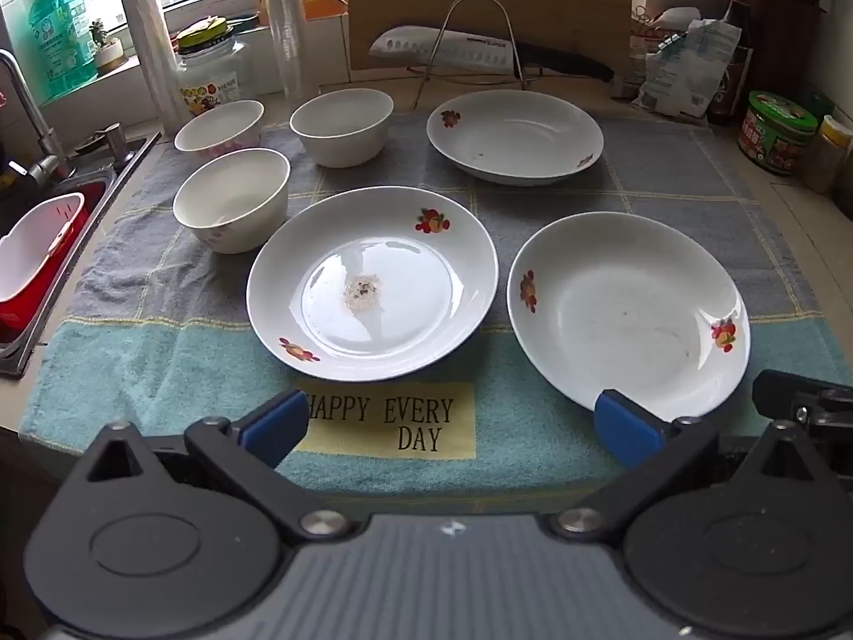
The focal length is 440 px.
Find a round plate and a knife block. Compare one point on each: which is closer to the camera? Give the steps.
Round plate: at (374, 282), depth ≈ 32.8 cm
Knife block: at (779, 25), depth ≈ 38.6 cm
Comparison: 32.8 < 38.6
Answer: round plate
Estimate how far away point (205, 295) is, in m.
0.32
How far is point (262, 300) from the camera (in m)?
0.29
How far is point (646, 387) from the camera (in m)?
0.27
